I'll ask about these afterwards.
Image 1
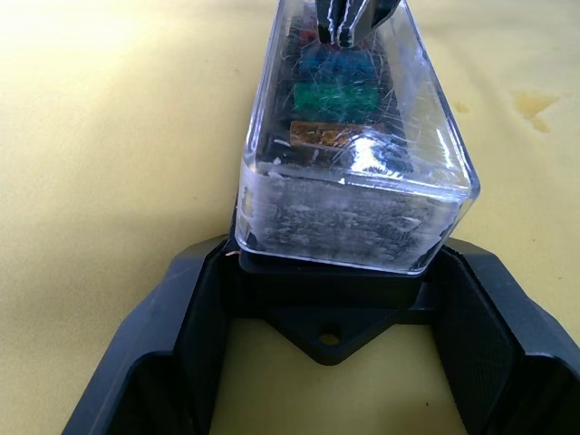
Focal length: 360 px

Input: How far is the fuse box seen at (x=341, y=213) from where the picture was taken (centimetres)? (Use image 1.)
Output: around 7.0 cm
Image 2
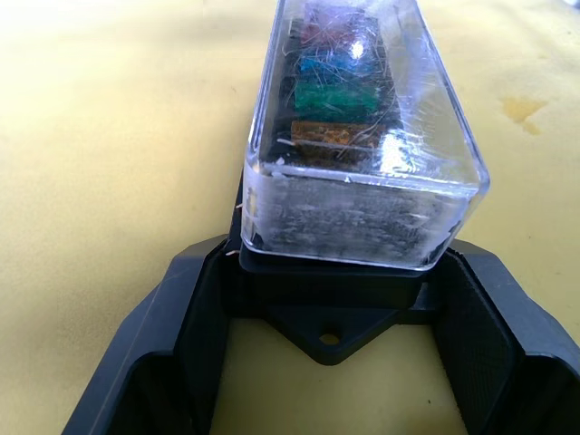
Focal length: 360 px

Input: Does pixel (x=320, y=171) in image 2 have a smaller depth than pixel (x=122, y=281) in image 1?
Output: yes
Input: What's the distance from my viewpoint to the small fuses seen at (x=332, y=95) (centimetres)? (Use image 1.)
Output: around 8.5 cm
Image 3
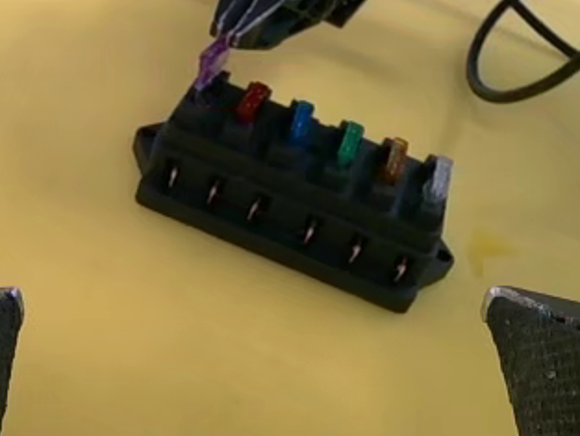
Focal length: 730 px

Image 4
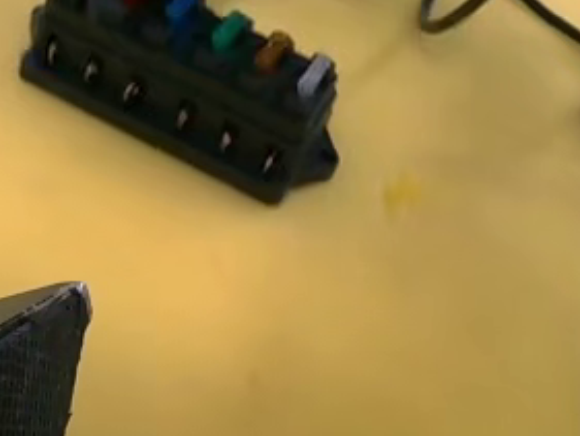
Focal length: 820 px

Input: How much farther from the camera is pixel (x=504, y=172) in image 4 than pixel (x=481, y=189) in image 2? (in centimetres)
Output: 24.1 cm
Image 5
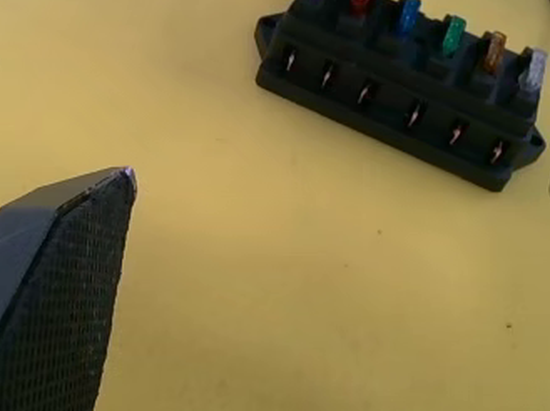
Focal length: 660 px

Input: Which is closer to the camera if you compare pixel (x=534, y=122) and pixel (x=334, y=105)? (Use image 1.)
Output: pixel (x=334, y=105)
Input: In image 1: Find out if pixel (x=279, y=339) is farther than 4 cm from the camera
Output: yes
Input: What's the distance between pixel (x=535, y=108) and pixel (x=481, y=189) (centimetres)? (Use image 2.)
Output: around 13.3 cm
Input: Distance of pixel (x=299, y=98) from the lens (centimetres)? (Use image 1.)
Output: around 7.6 cm
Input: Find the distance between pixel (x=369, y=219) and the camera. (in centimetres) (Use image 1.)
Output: around 7.1 cm
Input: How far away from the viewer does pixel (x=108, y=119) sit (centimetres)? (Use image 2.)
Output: around 14.9 cm
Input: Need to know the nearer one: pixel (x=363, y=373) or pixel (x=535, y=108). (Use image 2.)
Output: pixel (x=363, y=373)
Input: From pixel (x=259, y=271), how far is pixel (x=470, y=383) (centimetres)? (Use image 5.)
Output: around 6.7 cm
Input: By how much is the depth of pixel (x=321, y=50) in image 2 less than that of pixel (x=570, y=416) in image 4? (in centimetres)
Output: 13.8 cm
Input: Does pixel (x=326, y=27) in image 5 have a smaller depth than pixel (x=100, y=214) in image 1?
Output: no
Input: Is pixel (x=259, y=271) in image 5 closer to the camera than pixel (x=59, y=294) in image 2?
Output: no
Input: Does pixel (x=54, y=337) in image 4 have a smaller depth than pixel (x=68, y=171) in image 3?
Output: yes
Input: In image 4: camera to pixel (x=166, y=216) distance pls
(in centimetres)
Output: around 24.3 cm
